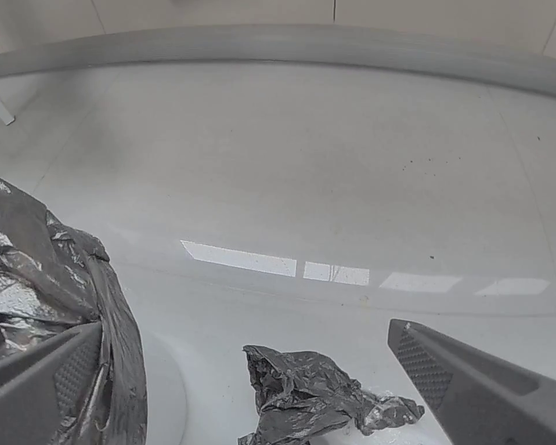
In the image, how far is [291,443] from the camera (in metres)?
0.179

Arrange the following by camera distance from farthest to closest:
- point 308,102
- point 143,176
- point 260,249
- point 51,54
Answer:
point 51,54 → point 308,102 → point 143,176 → point 260,249

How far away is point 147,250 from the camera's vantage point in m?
0.362

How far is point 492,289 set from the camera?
32.2 cm

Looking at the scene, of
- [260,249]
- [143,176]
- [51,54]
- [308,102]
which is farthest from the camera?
[51,54]

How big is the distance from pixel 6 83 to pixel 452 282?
116.2 cm

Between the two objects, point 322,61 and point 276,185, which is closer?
point 276,185

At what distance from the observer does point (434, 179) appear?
0.400 m

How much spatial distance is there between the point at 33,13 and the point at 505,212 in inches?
37.30

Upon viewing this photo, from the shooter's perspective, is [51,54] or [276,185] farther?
[51,54]

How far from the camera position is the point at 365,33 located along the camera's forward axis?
450mm

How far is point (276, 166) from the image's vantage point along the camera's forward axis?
421 mm

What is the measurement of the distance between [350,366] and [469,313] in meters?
0.148

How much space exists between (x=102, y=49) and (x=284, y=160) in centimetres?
54.9

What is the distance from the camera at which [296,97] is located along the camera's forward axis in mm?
496

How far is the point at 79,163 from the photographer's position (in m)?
0.441

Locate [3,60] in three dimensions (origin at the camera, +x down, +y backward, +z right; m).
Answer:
(-0.467, -0.595, -0.831)

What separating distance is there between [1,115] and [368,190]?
0.787 m

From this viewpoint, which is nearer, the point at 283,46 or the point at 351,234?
the point at 351,234

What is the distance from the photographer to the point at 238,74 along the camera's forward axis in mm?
539

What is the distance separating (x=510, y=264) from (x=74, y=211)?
605 millimetres

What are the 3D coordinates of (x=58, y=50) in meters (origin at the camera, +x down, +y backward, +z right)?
(-0.433, -0.570, -0.567)

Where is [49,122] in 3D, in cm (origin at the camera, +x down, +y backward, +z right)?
(-20.3, -50.6, -48.7)
